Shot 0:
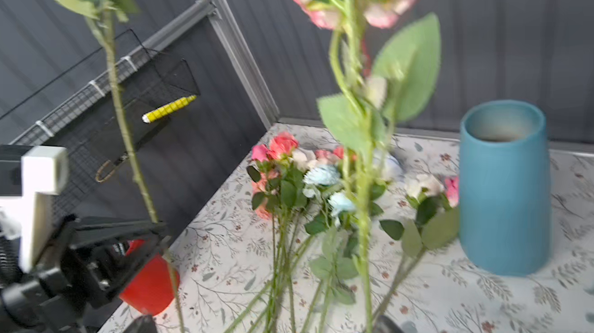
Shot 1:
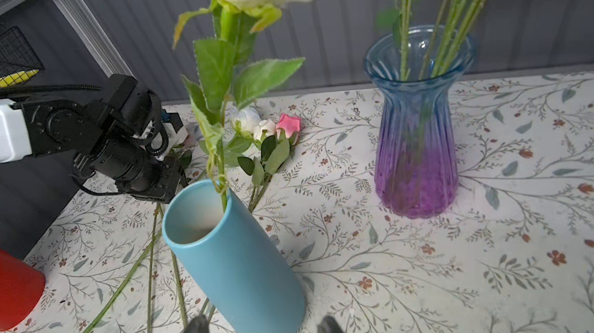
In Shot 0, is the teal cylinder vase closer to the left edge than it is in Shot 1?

no

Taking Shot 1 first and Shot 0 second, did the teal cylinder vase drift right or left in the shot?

right

